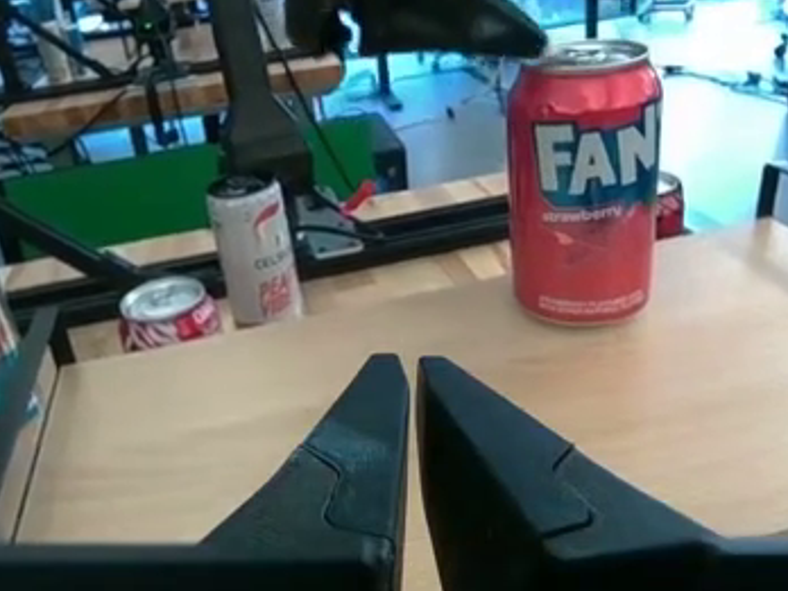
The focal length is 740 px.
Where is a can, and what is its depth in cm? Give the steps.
Position in the image: (585, 184)
Opposite edges: (584, 41), (584, 324)
Span in pixels = 324 - 41 = 283 px
Real span ≈ 12.5 cm
Distance = focal length · real span / span in pixels = 740 · 12.5 / 283 = 32.7 cm
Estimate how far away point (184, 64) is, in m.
1.875
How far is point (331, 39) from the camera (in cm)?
31.6
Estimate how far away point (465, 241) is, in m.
0.766
